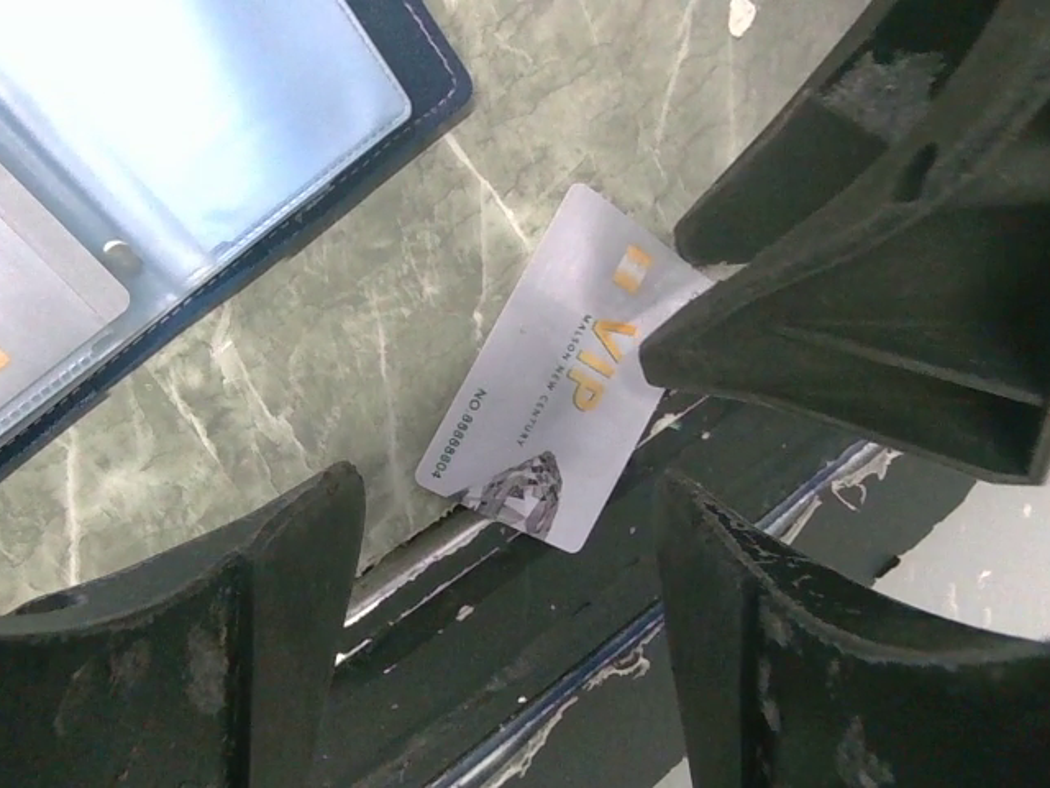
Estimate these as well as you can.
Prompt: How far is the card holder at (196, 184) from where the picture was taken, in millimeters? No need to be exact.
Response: 130 mm

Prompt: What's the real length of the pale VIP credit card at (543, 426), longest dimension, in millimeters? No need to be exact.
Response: 86 mm

